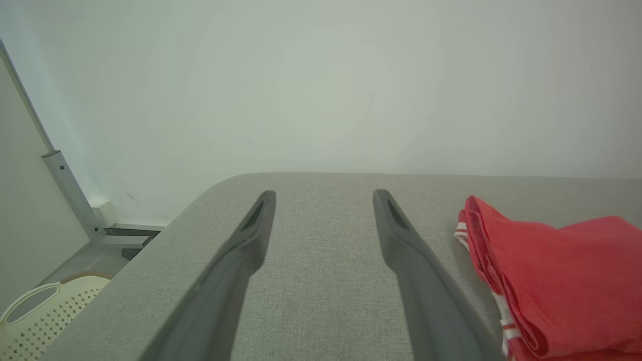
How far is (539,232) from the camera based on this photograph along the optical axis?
25.5 cm

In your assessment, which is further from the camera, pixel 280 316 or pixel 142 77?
pixel 142 77

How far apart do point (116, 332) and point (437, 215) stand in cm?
41.4

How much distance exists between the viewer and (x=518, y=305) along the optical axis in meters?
0.200

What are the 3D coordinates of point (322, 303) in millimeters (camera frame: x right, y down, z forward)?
(1, 117, 250)

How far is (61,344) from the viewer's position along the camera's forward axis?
230mm

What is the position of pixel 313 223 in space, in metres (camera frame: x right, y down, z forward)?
(-0.012, 0.049, 0.359)

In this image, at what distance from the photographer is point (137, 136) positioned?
2.378 feet

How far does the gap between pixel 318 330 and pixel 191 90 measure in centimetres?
67.7

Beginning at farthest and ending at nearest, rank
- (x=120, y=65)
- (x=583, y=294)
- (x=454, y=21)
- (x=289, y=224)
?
1. (x=120, y=65)
2. (x=454, y=21)
3. (x=289, y=224)
4. (x=583, y=294)

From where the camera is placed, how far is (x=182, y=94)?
2.142 ft

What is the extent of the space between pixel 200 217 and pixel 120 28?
589mm

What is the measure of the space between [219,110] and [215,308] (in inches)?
27.48

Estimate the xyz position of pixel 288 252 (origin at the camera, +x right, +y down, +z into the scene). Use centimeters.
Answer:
(-4.3, 7.9, 31.2)

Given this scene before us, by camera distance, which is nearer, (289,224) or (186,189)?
(289,224)

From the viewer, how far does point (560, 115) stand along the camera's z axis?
574 mm

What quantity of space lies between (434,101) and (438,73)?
0.204 ft

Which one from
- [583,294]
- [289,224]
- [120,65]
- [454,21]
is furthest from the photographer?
[120,65]

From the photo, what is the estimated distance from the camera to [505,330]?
20.3 cm

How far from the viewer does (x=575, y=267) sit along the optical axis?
21.4 cm

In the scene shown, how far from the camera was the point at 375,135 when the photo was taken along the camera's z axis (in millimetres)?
645

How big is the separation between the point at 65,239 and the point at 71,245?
27mm
